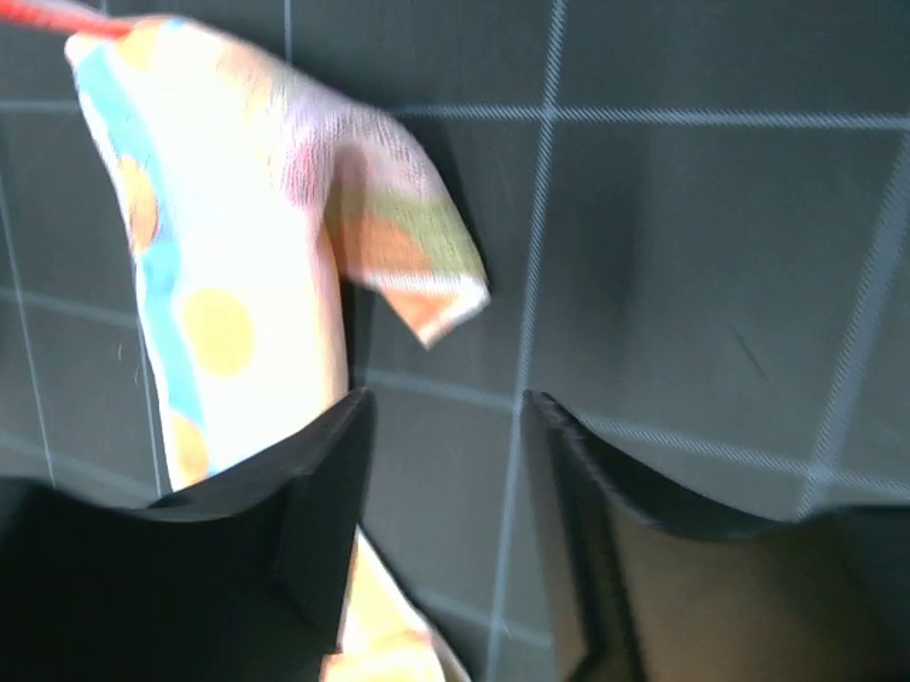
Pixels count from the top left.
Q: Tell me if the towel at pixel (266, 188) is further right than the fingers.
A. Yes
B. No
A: B
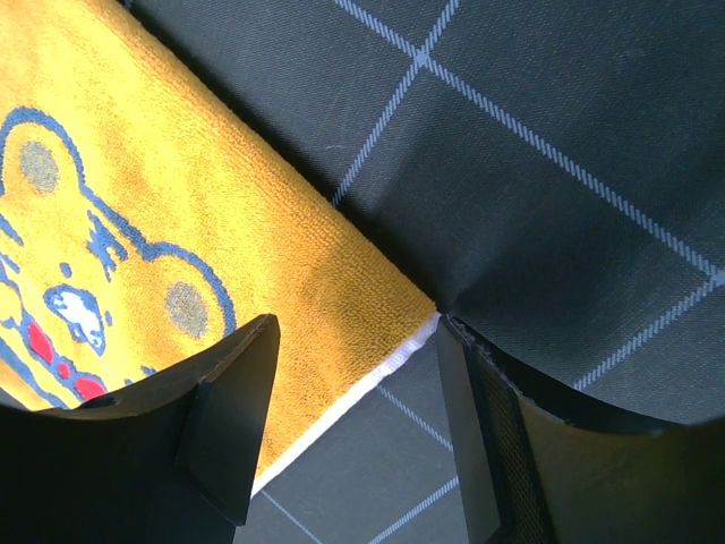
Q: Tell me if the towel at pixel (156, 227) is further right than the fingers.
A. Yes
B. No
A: B
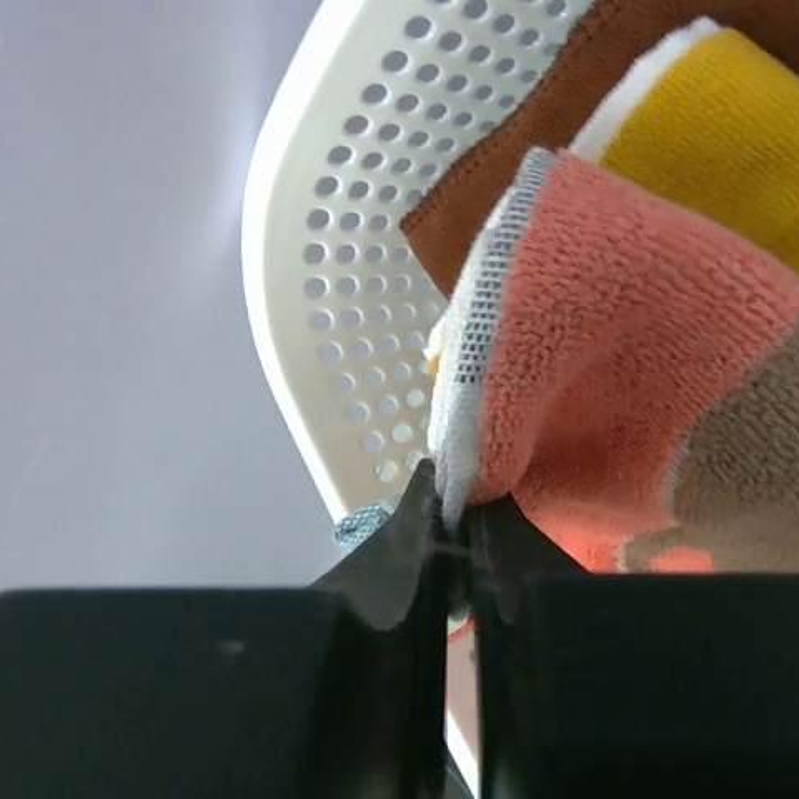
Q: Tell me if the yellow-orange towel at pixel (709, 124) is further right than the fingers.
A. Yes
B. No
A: A
